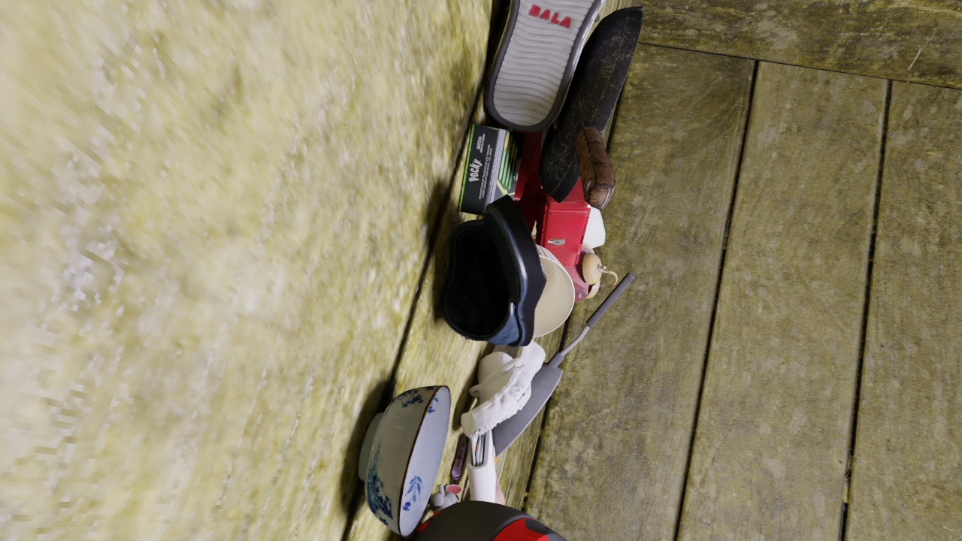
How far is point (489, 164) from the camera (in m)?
0.681
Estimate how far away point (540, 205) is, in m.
0.805
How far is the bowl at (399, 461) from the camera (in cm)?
52.0
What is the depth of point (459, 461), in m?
0.914
